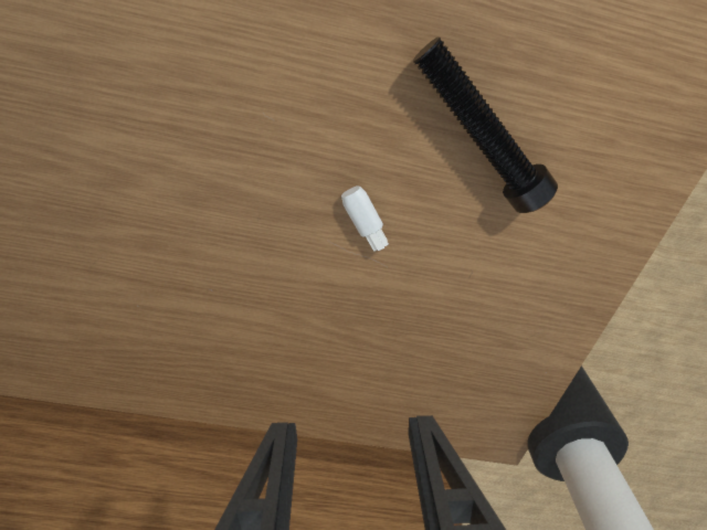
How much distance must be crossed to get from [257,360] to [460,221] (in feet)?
0.692

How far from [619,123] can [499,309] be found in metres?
0.159

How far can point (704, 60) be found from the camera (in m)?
0.268

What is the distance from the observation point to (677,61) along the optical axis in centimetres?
26.8

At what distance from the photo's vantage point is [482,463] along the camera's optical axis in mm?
1518

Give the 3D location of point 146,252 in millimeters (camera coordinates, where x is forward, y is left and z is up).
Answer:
(333, 157, 10)

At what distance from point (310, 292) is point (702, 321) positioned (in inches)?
51.94

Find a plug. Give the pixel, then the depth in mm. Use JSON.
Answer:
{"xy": [365, 216], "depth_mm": 304}

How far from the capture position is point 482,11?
0.834 ft

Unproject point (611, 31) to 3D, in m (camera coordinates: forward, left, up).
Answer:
(0.260, -0.152, 0.138)

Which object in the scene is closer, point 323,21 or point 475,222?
point 323,21

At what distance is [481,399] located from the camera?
41.5cm

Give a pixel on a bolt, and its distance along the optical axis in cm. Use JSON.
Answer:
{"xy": [486, 130], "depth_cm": 26.6}

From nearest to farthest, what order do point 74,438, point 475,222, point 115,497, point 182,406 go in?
point 475,222 < point 182,406 < point 115,497 < point 74,438

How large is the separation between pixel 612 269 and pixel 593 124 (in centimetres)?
12.0

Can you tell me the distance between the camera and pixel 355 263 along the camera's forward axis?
33.9 centimetres

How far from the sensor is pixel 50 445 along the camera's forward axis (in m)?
0.566

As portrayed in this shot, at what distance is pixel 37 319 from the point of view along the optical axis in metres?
0.365

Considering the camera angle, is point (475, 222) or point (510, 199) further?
point (475, 222)
